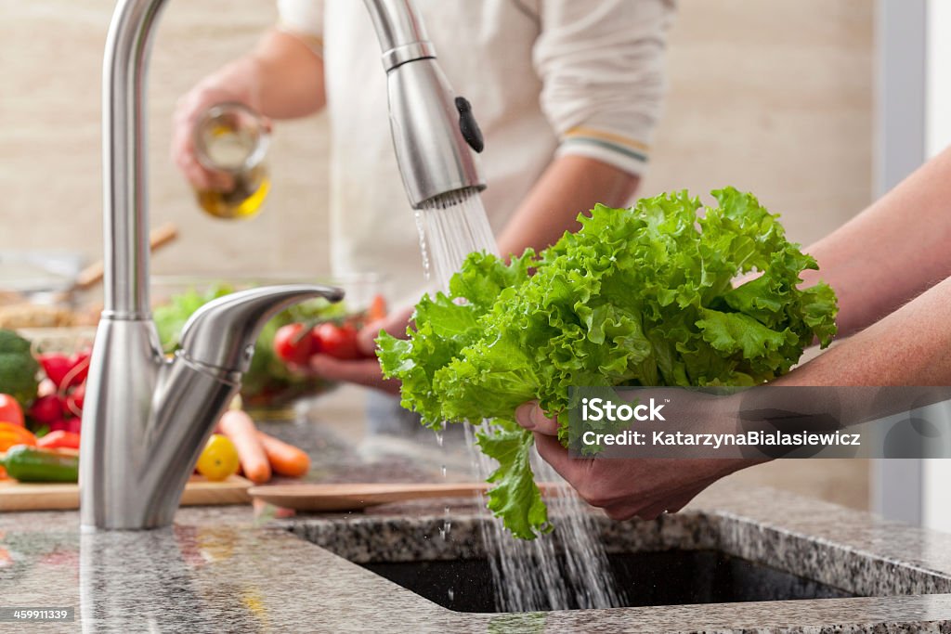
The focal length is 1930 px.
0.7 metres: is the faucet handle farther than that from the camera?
yes

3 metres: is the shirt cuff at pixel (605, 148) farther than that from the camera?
no

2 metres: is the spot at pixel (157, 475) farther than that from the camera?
no

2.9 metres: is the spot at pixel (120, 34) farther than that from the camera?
no

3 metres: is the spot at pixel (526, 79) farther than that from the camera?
no

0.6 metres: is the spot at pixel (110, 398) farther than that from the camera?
yes

